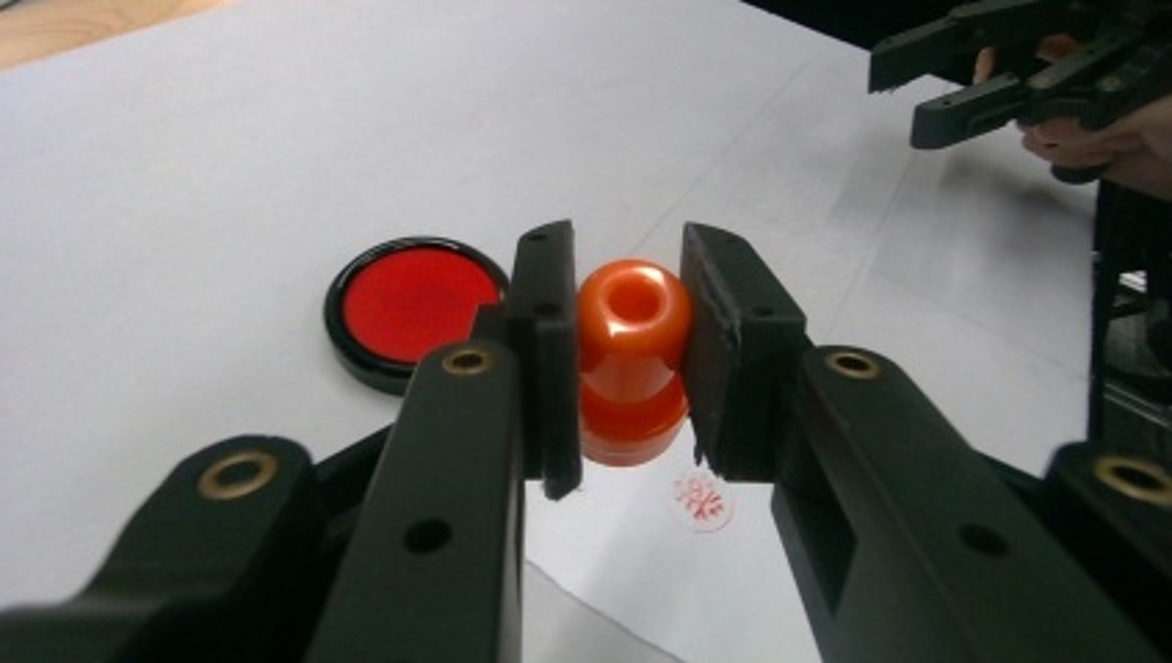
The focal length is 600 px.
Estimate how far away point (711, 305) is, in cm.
9.2
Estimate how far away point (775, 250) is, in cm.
28.8
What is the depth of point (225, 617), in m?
0.046
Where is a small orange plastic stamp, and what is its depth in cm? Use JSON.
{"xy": [631, 296], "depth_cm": 10.4}
